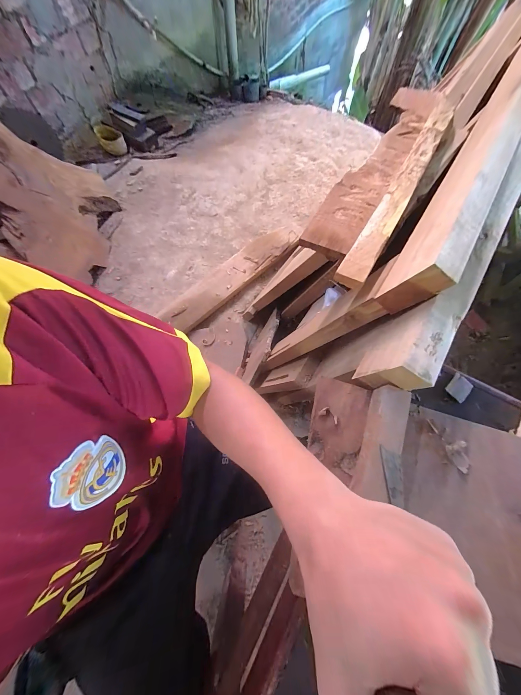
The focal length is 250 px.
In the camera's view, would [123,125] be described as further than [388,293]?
Yes

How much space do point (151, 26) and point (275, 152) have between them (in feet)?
3.266

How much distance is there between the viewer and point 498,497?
277 mm

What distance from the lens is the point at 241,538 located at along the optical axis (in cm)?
88.3

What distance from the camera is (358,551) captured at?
133 mm

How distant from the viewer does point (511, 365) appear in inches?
39.11

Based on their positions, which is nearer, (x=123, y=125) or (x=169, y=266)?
(x=169, y=266)

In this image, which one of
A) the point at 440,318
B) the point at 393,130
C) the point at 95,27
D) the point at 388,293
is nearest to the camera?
the point at 440,318

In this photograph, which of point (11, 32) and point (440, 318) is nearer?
point (440, 318)

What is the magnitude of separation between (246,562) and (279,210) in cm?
161.2

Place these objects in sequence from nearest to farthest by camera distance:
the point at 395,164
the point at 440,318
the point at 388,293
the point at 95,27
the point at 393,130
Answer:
the point at 440,318
the point at 388,293
the point at 395,164
the point at 393,130
the point at 95,27

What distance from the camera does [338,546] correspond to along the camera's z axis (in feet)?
0.454

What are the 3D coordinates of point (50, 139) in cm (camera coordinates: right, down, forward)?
(-127.7, -126.5, 150.3)

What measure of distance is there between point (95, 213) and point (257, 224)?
854 mm

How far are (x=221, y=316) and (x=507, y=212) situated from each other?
3.224 feet

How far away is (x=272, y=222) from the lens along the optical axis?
1363 millimetres

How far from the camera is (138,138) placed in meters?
1.501

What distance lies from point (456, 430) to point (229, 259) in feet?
3.706

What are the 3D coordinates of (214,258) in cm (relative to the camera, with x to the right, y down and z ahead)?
(-23.5, -45.4, 126.7)

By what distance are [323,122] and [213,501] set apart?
2426mm

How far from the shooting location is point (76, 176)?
1.205m

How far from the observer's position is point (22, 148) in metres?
1.033

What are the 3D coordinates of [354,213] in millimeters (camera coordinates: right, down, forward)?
(167, -236, 436)
